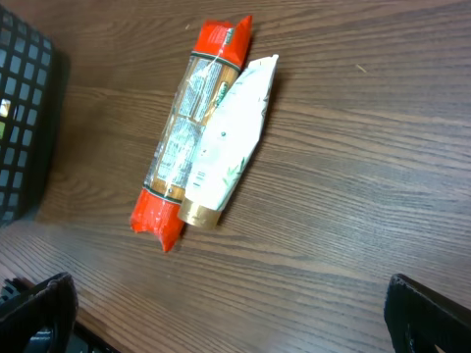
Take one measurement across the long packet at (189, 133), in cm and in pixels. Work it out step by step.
True size ≈ 27.3 cm
Edge pixels: (153, 233), (229, 24)
Apparent size = √((229 - 153)² + (233 - 24)²) = 222 px
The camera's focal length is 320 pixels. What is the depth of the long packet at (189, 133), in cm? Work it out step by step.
Distance from the camera = focal length × true size / apparent size = 320 × 27.3 / 222 = 39.4 cm
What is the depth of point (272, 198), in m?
0.37
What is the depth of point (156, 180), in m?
0.40
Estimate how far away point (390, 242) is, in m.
0.30
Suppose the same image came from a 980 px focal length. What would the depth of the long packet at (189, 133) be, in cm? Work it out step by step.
Distance from the camera = focal length × true size / apparent size = 980 × 27.3 / 222 = 120.5 cm
